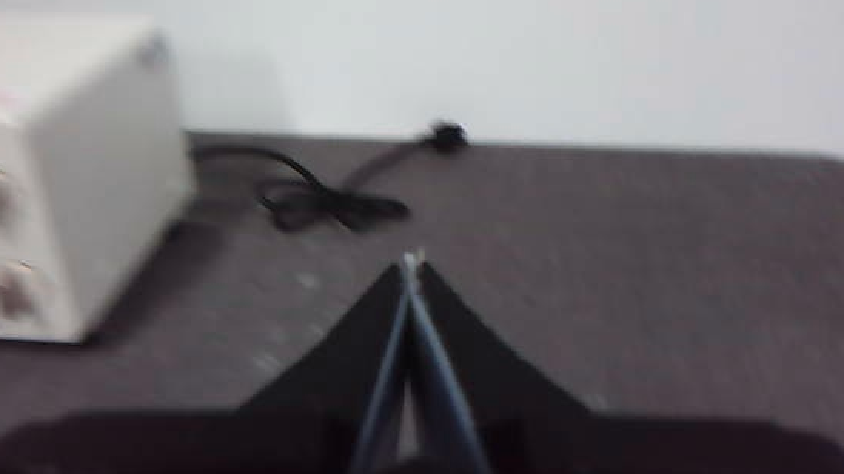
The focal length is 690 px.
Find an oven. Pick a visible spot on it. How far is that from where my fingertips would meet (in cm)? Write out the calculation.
Where the fingertips would meet: at (412, 279), depth ≈ 13.4 cm
Oven: at (39, 171), depth ≈ 43.1 cm
Forward = object depth - fingertip depth = 43.1 - 13.4 = 29.7 cm
Right of the fingertips ≈ -23.1 cm
Down from the fingertips ≈ -1.0 cm
Total distance = sqrt(forward^2 + right^2 + down^2) = sqrt(29.7^2 + (-23.1)^2 + (-1.0)^2) = 37.6 cm
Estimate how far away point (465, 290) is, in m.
0.58
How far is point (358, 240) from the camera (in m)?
0.64
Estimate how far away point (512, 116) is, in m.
0.79
